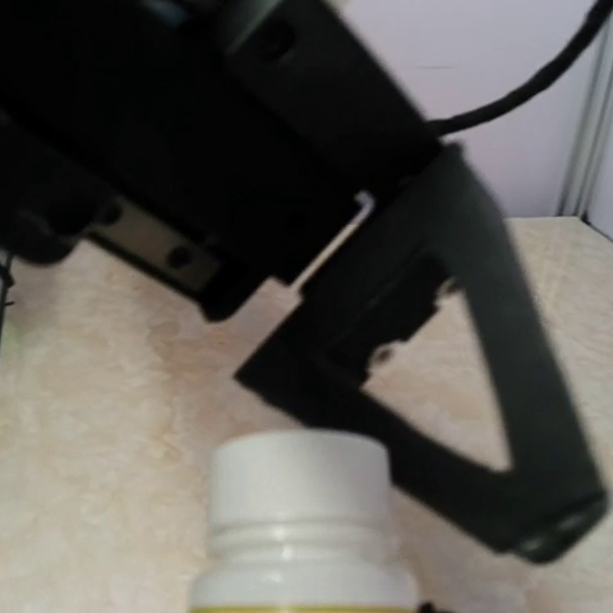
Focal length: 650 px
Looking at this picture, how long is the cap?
2.6 centimeters.
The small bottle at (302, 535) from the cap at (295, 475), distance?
0.8 centimeters.
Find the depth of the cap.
8.6 centimeters.
